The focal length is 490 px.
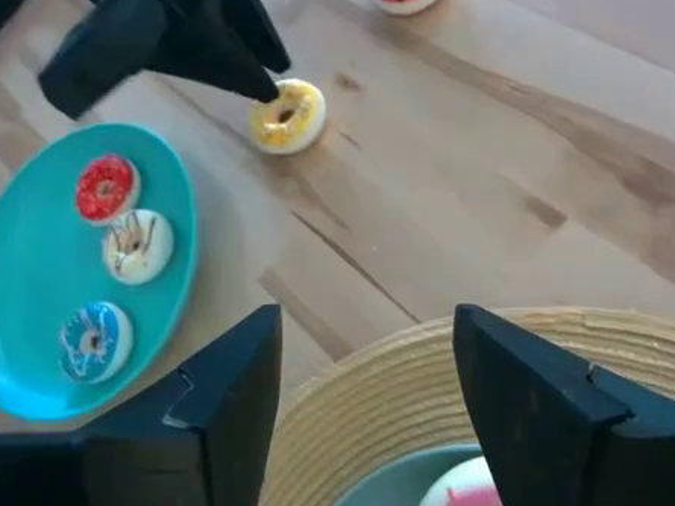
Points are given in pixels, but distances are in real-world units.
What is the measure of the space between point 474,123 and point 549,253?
0.274ft

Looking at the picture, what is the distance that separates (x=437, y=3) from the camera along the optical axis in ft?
0.995

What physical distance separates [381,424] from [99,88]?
0.193 m

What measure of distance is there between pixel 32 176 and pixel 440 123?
11.64 inches

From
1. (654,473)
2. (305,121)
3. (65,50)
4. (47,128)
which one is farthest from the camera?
(47,128)

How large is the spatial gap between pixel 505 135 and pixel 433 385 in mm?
136

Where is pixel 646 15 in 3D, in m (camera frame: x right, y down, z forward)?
(0.161, -0.123, 0.255)

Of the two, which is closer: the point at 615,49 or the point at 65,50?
the point at 65,50

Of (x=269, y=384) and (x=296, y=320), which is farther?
(x=296, y=320)

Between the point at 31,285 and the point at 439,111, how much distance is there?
30.5 cm

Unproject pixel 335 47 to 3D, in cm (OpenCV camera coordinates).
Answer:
(-0.1, -13.4, 32.1)

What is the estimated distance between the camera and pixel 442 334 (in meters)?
0.243

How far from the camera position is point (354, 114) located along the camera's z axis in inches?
11.86

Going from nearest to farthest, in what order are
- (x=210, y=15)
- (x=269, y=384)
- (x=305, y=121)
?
(x=269, y=384)
(x=210, y=15)
(x=305, y=121)

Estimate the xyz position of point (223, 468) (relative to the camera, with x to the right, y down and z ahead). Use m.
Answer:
(-0.015, 0.028, 0.064)

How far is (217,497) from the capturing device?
6.2 centimetres

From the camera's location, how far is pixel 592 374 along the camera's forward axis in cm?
7.3

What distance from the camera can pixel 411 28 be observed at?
0.305 metres

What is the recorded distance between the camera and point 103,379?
0.294m

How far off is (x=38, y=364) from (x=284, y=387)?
7.15 inches

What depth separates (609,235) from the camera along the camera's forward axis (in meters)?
0.232

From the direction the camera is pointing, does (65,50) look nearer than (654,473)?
No

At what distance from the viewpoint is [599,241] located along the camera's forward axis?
23.3cm
